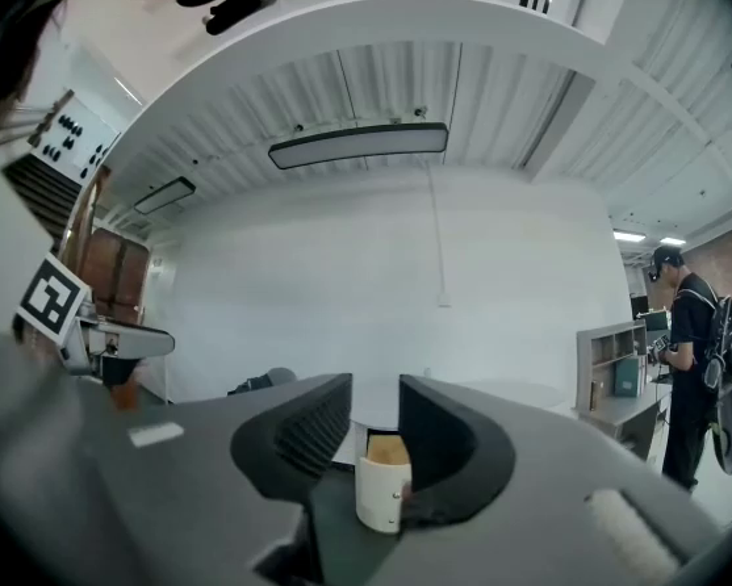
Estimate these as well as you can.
Input: what is distance of pixel (270, 372) to the camera
Report lengths in feet.
Output: 4.6 feet
Input: How much distance separates the camera from pixel (302, 372)? Report lengths in feet.
Output: 4.5 feet
Input: How far away from the viewer does pixel (542, 163) sit? Report lengths in feet.
Output: 3.4 feet
Input: Which one's nearer, pixel (494, 325) or pixel (388, 246)?
Output: pixel (494, 325)
Input: What depth would a depth sensor at the camera report for pixel (368, 350)? Report lengths in feet.
Output: 4.3 feet
Input: How far away does pixel (334, 147) sit from the point where this was shot? Report lengths in feet.
Output: 3.3 feet
Input: What's the length of the vector from pixel (542, 163) to pixel (334, 147)? Report lengths in feet.
Output: 5.2 feet
